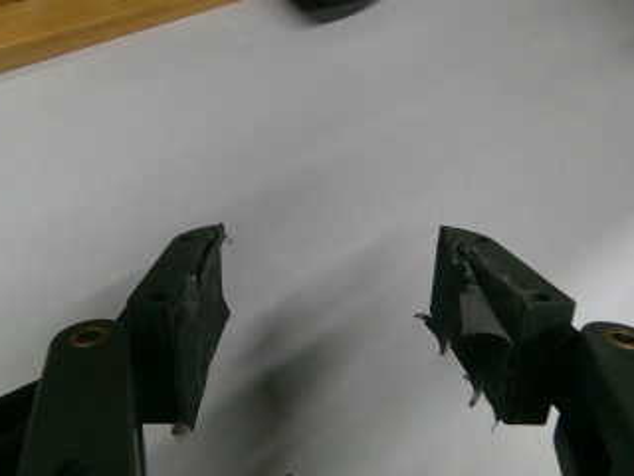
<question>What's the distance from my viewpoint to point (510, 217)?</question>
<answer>About 16.6 centimeters.</answer>
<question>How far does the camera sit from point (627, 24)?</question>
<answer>About 23.6 centimeters.</answer>
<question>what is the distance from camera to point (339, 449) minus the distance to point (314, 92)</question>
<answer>About -5.4 centimeters.</answer>
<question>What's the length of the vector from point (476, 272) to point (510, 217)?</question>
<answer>About 9.0 centimeters.</answer>
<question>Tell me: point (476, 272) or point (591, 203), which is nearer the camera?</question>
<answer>Point (476, 272).</answer>
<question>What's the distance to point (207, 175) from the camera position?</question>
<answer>About 14.8 centimeters.</answer>
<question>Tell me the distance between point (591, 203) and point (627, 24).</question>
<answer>About 12.8 centimeters.</answer>
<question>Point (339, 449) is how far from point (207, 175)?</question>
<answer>About 9.6 centimeters.</answer>
